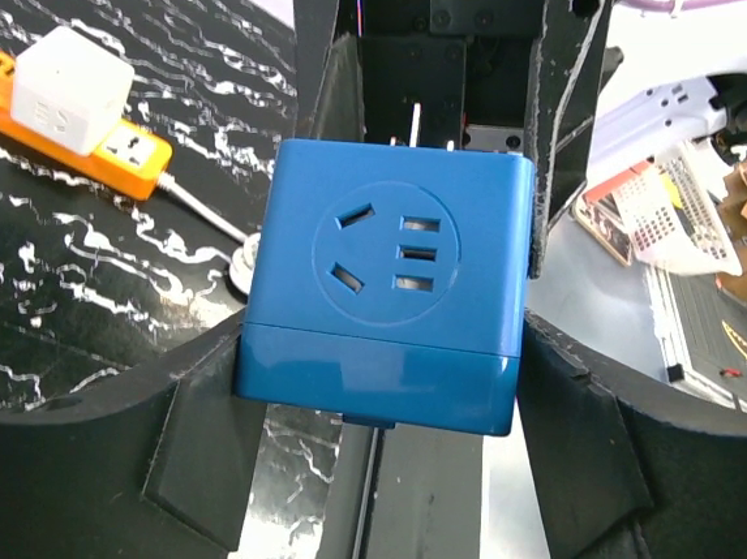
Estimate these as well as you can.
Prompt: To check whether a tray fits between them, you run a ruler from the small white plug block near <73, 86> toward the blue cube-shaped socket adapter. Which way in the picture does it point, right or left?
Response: Right

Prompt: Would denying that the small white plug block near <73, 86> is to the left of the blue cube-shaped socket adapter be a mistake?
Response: Yes

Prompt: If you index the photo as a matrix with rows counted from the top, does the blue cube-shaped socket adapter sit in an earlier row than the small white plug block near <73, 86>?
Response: No

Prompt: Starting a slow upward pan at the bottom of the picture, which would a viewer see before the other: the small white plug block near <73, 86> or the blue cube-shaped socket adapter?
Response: The blue cube-shaped socket adapter

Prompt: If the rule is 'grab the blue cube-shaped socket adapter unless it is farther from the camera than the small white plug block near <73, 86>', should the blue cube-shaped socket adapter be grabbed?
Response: Yes

